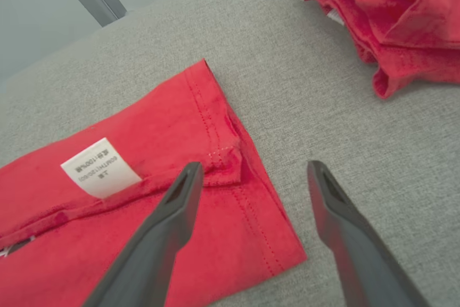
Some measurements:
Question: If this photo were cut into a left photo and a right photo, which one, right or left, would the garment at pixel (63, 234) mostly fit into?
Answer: left

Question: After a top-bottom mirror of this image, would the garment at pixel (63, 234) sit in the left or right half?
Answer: left

